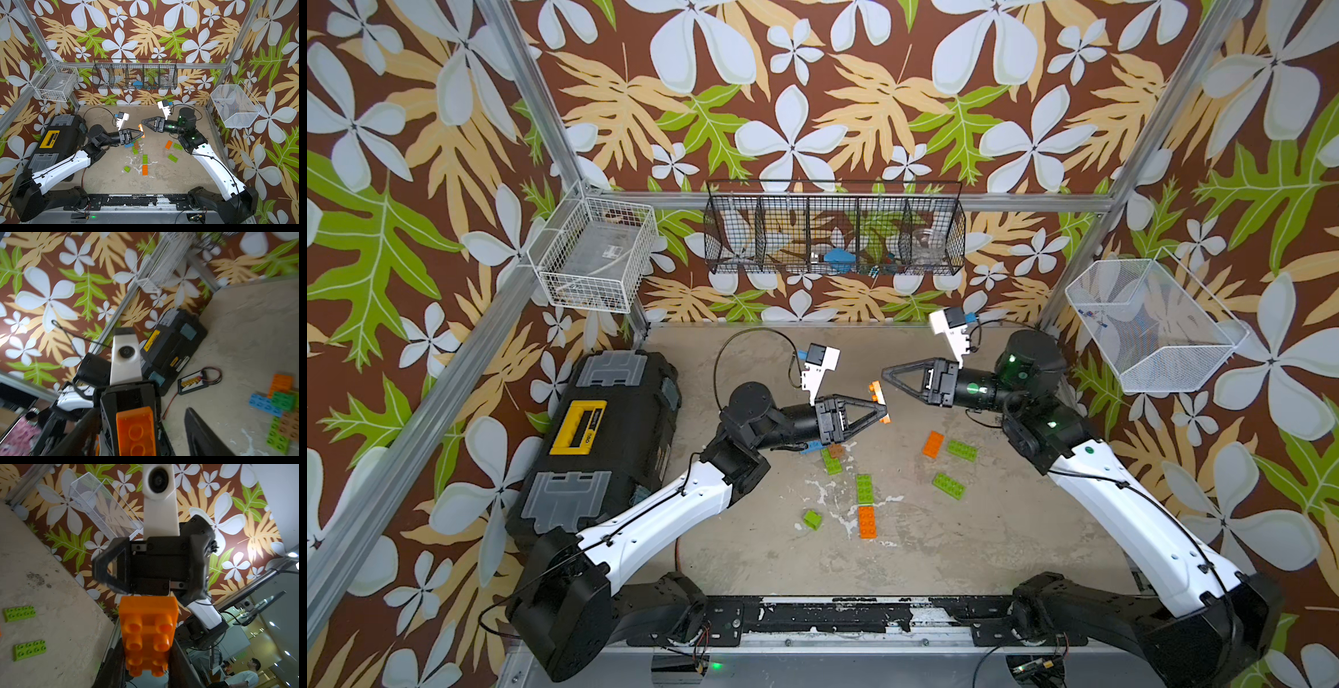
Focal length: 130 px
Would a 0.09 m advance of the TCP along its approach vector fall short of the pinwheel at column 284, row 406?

Yes

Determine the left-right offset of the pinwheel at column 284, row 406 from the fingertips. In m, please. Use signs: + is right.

+0.311

